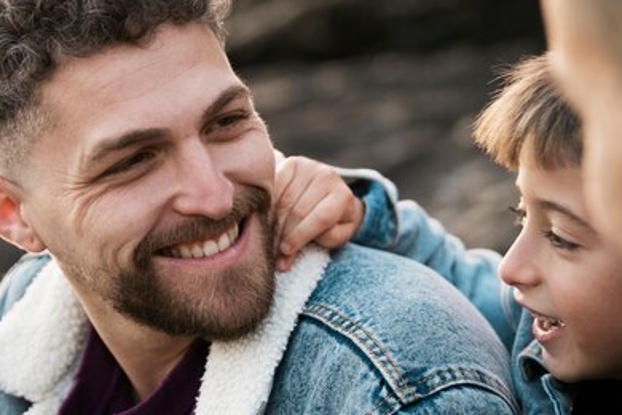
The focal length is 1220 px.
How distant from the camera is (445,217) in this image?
17.5 feet

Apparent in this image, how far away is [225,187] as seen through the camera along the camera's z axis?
7.26ft

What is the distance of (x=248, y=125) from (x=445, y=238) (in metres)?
0.64

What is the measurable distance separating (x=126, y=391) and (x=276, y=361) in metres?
0.50

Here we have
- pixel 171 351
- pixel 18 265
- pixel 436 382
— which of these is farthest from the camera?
pixel 18 265

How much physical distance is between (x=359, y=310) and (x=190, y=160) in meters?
0.41

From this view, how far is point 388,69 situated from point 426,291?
5.93 m

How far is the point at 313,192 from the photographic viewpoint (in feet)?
7.90

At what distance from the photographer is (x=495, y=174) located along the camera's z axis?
18.8 ft

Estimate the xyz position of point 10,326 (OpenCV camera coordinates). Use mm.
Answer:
(-653, 258, 2651)

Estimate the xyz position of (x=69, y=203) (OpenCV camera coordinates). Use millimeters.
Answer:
(-454, -7, 2298)

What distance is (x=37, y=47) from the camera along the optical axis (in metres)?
2.25

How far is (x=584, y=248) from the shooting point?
212cm

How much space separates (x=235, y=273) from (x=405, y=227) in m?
0.55

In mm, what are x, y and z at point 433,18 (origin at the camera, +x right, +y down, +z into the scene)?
(824, -1276, 8298)

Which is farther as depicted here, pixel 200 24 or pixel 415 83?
pixel 415 83

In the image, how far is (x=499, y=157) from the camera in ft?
7.66

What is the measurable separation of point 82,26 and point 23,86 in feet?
0.57

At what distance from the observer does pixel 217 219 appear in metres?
2.20

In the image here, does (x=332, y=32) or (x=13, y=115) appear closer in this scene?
(x=13, y=115)

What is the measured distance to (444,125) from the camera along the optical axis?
6826mm

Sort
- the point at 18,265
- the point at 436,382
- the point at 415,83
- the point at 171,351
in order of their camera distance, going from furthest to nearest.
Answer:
the point at 415,83 → the point at 18,265 → the point at 171,351 → the point at 436,382

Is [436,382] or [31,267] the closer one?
[436,382]
